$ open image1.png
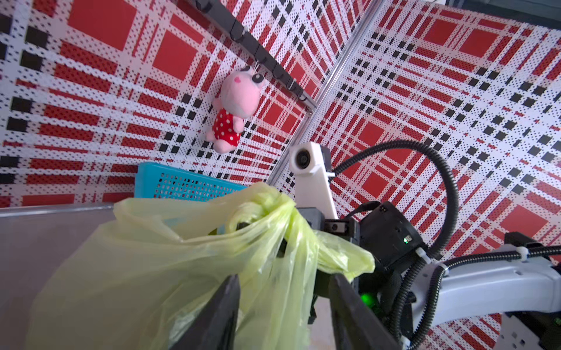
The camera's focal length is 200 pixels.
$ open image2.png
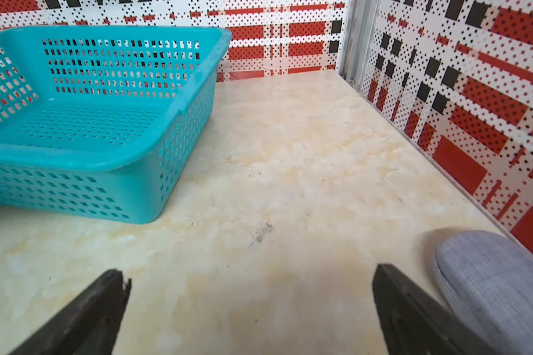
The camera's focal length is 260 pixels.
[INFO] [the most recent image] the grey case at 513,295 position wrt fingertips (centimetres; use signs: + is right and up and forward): (15.7, -5.6, 3.8)
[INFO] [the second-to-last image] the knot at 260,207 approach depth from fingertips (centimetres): 5.3
